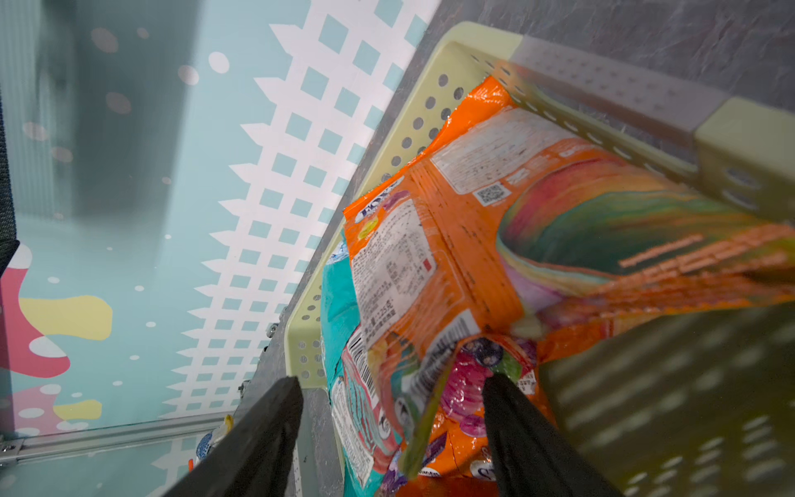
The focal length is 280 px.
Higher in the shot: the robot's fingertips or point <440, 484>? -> the robot's fingertips
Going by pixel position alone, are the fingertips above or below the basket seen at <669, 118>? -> below
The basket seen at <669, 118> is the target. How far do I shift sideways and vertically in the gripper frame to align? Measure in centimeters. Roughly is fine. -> 8 cm to the right, then 8 cm up
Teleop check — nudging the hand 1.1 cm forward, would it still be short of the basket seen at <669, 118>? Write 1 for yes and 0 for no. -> 1
